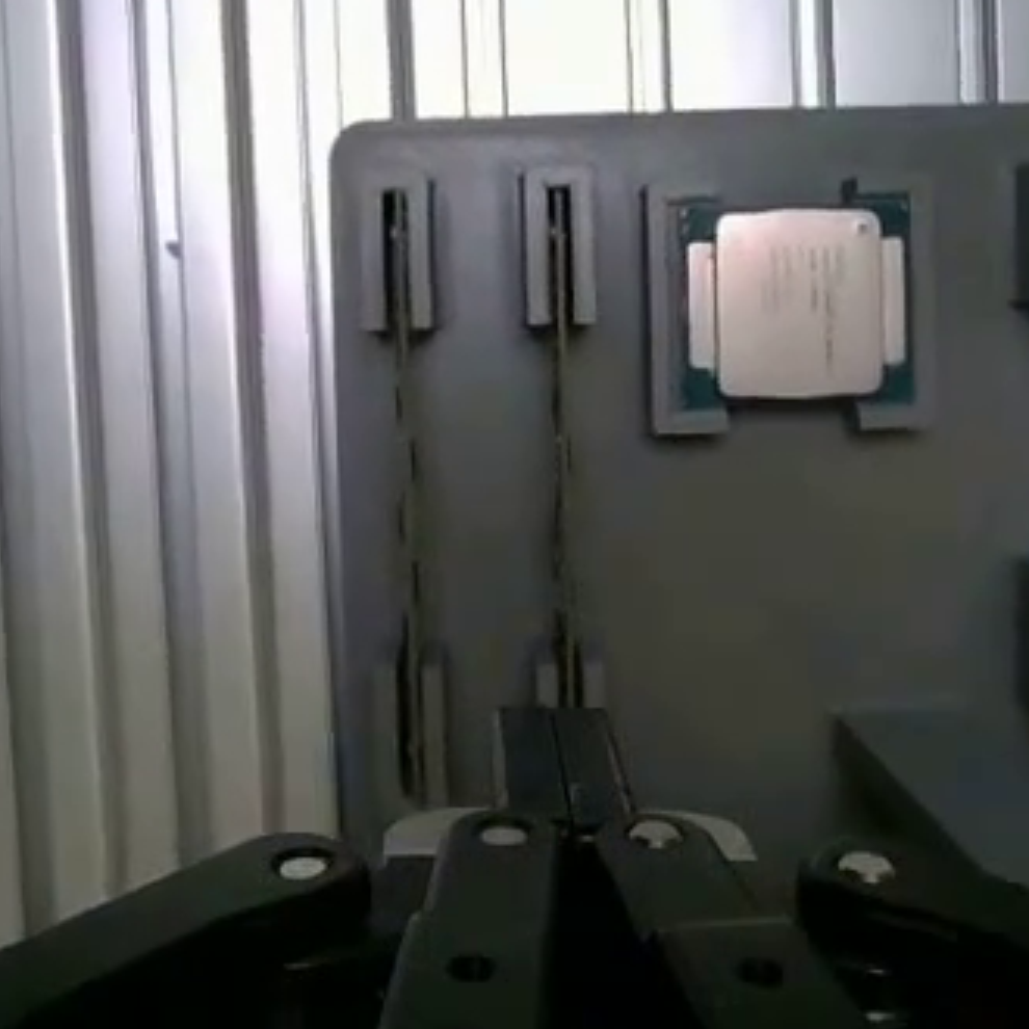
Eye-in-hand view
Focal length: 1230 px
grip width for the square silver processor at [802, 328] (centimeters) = 4
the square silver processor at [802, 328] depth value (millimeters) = 276
